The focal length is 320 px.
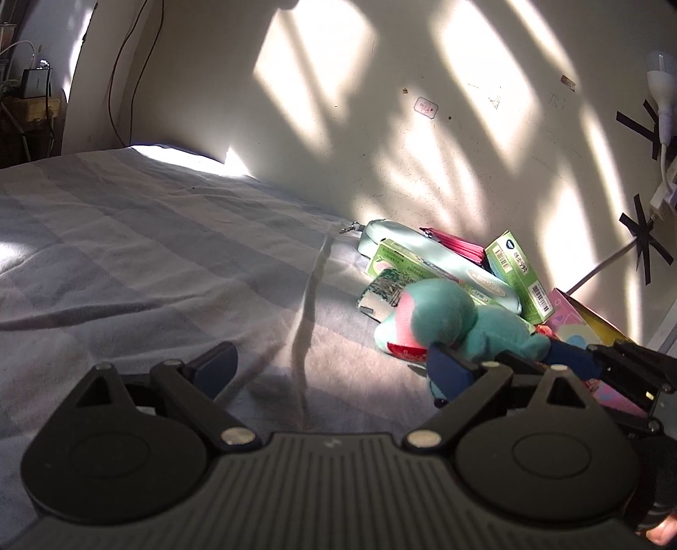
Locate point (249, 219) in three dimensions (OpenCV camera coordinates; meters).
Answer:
(-0.091, -0.058, 0.341)

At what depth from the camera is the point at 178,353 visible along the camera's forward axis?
0.508 feet

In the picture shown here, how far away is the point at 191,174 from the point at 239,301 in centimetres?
28.1

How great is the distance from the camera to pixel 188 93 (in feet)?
1.526

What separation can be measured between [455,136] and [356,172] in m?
0.166

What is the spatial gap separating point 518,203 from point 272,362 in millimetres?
452

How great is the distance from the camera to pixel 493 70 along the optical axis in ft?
1.175

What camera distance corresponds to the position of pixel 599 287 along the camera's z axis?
0.445 metres

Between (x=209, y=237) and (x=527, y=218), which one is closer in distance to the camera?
(x=209, y=237)

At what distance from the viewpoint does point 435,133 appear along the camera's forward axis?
423mm

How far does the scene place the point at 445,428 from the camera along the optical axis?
6.3 cm

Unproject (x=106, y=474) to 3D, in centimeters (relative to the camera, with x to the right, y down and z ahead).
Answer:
(-4.4, 4.0, 4.0)

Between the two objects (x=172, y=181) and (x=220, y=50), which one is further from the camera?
(x=220, y=50)

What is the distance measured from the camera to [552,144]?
1.247ft

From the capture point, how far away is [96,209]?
0.775ft

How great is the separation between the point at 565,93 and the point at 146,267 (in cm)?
59.7

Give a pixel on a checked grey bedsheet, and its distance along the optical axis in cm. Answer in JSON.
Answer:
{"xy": [161, 262], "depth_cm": 21.6}

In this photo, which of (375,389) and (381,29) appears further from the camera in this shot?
(381,29)
